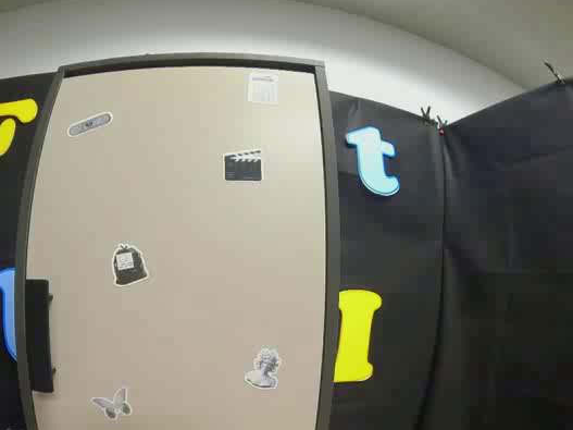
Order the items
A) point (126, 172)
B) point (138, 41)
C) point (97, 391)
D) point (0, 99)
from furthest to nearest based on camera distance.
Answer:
point (138, 41), point (0, 99), point (126, 172), point (97, 391)

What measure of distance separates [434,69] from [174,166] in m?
1.594

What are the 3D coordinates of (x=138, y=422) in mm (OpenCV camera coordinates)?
(-160, 256, 302)

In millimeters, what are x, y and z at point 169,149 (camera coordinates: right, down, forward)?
(-132, -93, 399)

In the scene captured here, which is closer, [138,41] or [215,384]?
[215,384]

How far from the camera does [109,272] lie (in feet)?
1.139

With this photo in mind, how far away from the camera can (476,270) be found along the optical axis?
0.975 meters

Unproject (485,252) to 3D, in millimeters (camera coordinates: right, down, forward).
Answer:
(606, 88, 962)

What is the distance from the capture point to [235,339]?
35.2cm

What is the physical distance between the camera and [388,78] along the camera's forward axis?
136.2 cm

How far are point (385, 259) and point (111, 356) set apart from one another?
90.6 cm

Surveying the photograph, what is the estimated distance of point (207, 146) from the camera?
40.8cm

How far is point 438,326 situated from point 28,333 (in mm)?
1123

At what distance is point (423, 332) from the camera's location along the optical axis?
1.052 meters

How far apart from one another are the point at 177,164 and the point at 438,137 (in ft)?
3.677

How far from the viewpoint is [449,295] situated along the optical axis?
1.045 metres

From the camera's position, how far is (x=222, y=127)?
1.373 feet

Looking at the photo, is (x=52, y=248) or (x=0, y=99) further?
(x=0, y=99)

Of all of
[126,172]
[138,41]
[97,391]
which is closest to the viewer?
[97,391]

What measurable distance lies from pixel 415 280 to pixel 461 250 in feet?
0.626

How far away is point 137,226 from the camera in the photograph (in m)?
0.367

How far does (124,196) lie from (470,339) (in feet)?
3.328

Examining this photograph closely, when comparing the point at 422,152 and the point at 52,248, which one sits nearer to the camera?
the point at 52,248
